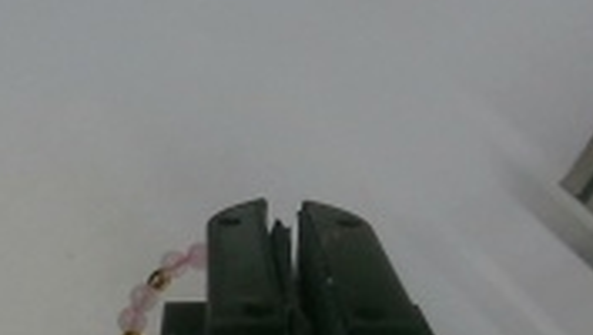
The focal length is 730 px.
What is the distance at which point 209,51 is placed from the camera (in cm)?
26.4

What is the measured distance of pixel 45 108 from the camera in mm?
239

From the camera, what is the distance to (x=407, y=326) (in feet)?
0.249

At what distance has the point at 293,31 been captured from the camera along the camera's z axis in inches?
10.83

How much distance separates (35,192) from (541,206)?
159mm

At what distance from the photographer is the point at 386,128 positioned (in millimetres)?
252

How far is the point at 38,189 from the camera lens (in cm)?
21.9

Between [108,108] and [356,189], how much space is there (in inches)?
3.40

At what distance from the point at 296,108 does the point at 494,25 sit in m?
0.089

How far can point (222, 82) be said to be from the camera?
0.256 meters

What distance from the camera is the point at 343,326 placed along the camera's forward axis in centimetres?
7.6

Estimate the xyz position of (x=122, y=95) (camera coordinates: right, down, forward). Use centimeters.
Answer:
(-6.0, -2.4, 24.7)

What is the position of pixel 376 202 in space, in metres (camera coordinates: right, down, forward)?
(0.024, 0.011, 0.233)

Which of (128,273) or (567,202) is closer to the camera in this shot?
(128,273)

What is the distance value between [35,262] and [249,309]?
0.467 feet

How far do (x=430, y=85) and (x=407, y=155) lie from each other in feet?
0.112

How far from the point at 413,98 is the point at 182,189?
0.089 metres

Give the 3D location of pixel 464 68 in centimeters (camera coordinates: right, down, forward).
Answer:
(5.9, -3.5, 27.4)

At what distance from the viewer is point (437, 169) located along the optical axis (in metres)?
0.244

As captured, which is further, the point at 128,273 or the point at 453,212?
the point at 453,212
